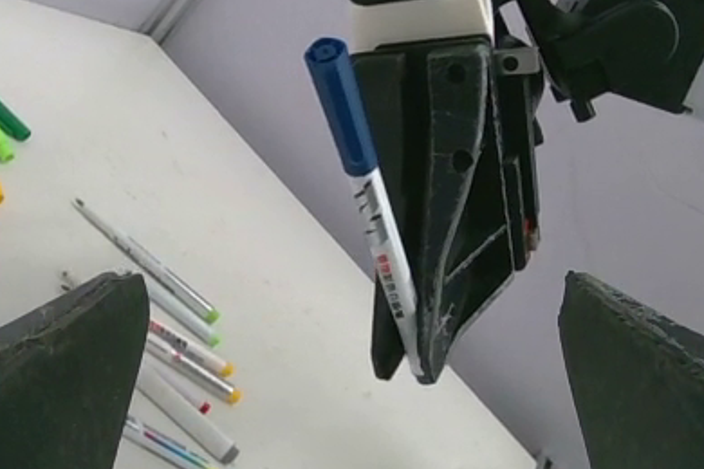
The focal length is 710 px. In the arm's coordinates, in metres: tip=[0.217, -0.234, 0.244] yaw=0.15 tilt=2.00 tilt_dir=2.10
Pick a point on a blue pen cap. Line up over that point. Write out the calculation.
Blue pen cap: at (331, 65)
Where the gripper would land: below the picture
Error right in the picture ≈ -0.029 m
Error up in the picture ≈ 0.060 m
Picture right, in the arm's axes = (cos(yaw), sin(yaw)) = (cos(0.15), sin(0.15)) = (0.989, 0.149)
Picture up, in the arm's axes = (-sin(yaw), cos(yaw)) = (-0.149, 0.989)
Move = error right · picture right + error up · picture up = -0.029 · (0.989, 0.149) + 0.060 · (-0.149, 0.989) = (-0.038, 0.055) m
Target = tip + move = (0.217, -0.234) + (-0.038, 0.055) = (0.179, -0.179) m
Length of the move = √((-0.038)² + 0.055²) = 0.067 m
Lined up before moving (within 0.02 m)? 0.067 ≥ 0.02, so no
